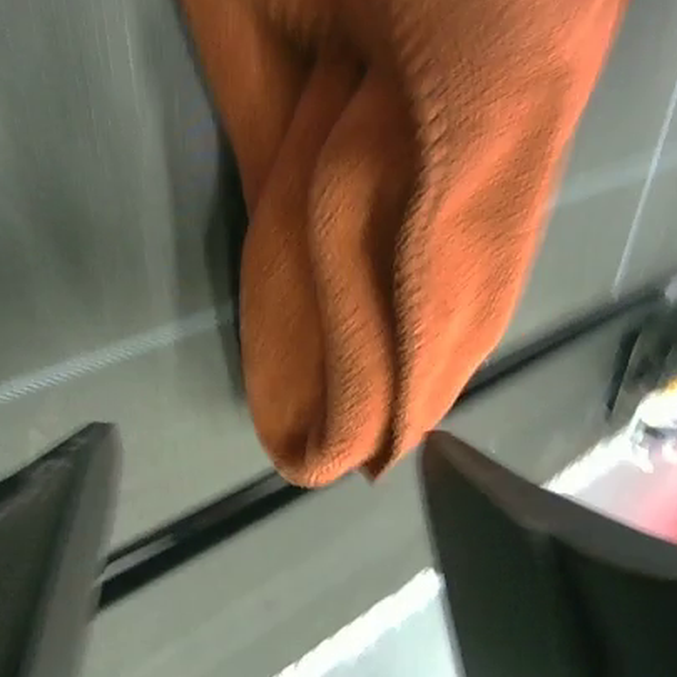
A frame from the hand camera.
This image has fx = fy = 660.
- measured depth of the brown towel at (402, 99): 5.1 inches.
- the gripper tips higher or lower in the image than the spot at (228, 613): Higher.
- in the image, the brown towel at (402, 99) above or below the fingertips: Above.
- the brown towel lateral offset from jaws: 1.1 inches to the right.
